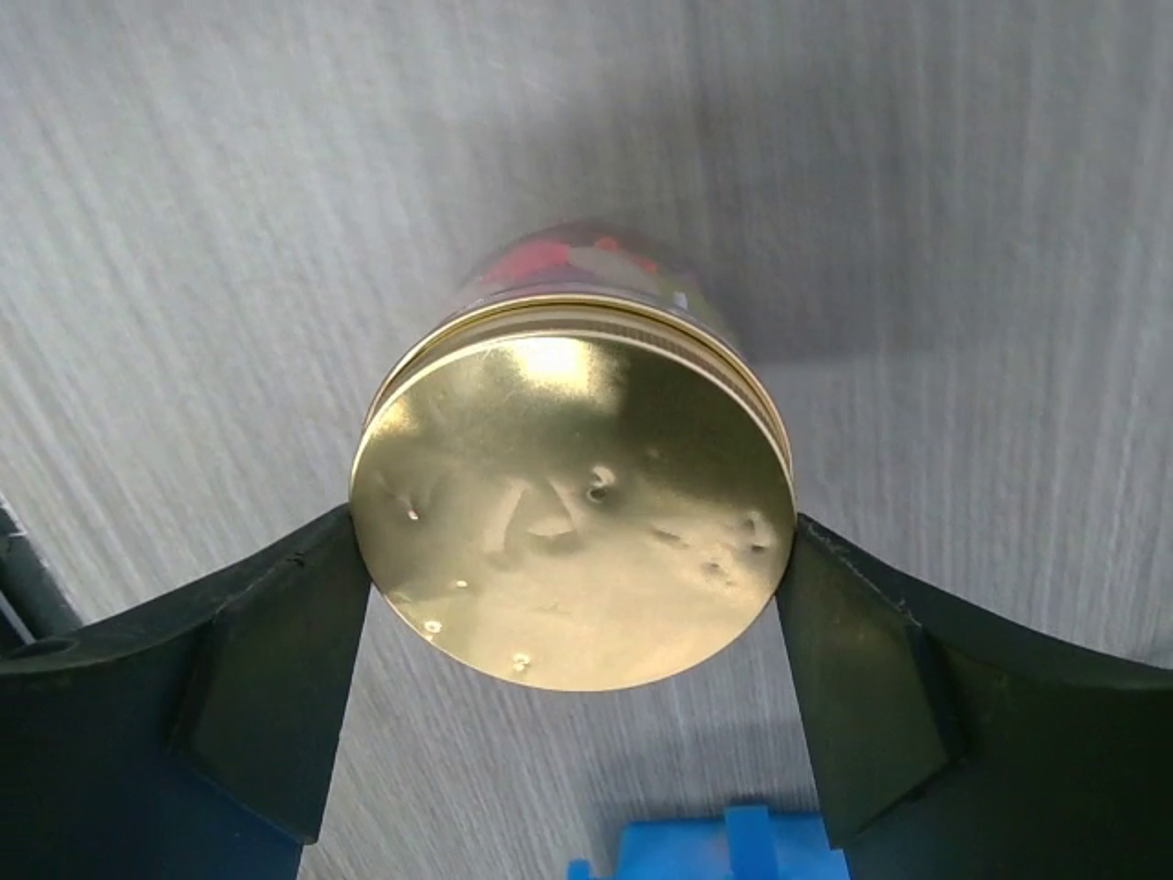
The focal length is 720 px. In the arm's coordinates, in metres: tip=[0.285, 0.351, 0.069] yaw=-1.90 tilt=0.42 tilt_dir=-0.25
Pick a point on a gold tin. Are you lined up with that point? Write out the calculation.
Gold tin: at (572, 490)
Spot straight below the gripper: (575, 525)
Error right in the image ≈ 0.001 m
Error up in the image ≈ 0.019 m
Image right, in the arm's axes = (cos(yaw), sin(yaw)) = (cos(-1.90), sin(-1.90)) = (-0.323, -0.946)
Image up, in the arm's axes = (-sin(yaw), cos(yaw)) = (0.946, -0.323)
Move = error right × image right + error up × image up = 0.001 × (-0.323, -0.946) + 0.019 × (0.946, -0.323) = (0.018, -0.007) m
New position = tip + move = (0.285, 0.351) + (0.018, -0.007) = (0.303, 0.344) m
Length of the move = √(0.018² + (-0.007)²) = 0.019 m
Lined up (within 0.02 m)? 0.019 < 0.02, so yes
